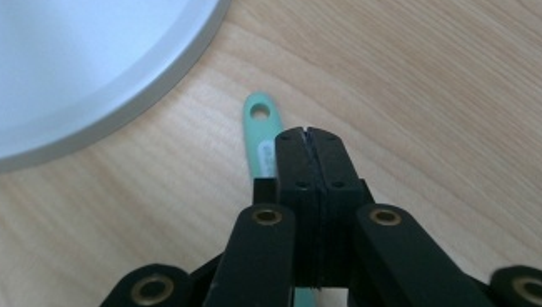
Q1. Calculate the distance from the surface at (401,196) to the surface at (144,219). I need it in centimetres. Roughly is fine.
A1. 9 cm

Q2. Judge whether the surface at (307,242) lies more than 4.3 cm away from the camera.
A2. yes

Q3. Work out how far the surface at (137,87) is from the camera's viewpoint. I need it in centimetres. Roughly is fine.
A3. 14 cm

